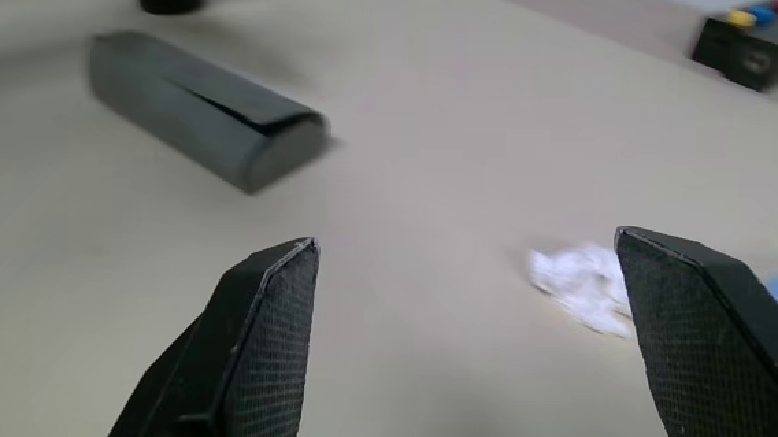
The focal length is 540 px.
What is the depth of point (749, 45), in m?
0.446
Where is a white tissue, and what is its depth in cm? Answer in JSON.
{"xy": [581, 278], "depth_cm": 23.3}
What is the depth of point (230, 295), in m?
0.071
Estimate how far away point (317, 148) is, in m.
0.319
